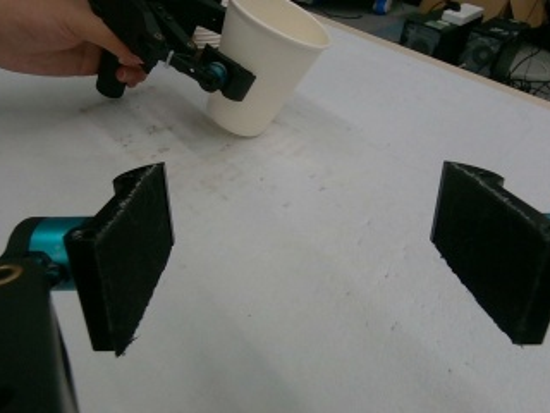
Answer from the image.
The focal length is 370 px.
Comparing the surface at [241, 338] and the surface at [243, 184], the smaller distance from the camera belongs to the surface at [241, 338].
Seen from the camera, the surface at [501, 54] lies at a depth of 152 centimetres.
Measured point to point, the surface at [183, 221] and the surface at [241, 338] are 9 centimetres apart.
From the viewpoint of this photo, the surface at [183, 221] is 24 centimetres away.
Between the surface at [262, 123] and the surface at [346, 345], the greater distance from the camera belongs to the surface at [262, 123].
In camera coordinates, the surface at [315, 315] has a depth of 20 centimetres.
